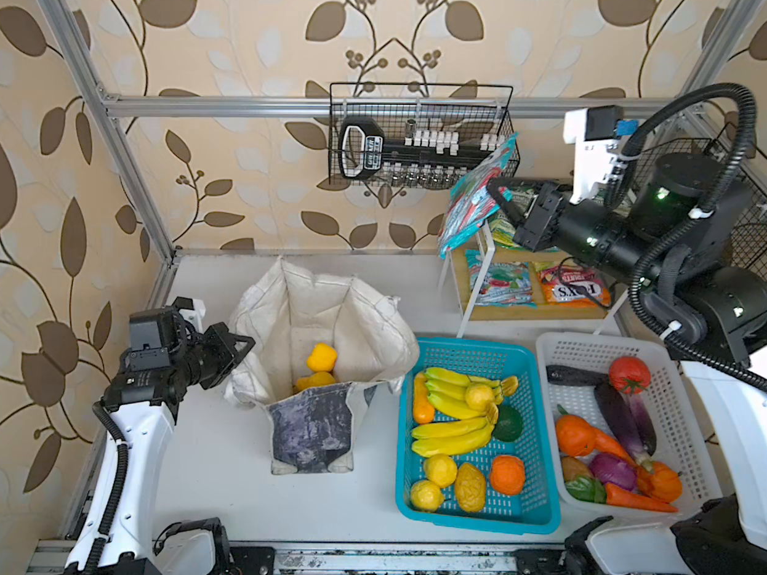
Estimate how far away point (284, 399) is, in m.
0.668
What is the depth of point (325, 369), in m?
0.968
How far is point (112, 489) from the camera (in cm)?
44.1
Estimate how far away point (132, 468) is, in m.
0.469
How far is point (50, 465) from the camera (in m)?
0.815
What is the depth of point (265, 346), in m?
0.876
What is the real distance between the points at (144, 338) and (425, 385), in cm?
53.0
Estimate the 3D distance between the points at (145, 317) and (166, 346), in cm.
5.2
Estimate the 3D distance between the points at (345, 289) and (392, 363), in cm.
17.0
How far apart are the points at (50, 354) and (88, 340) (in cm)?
12.6
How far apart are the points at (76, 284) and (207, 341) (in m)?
0.372
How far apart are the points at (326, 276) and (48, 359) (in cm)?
51.6
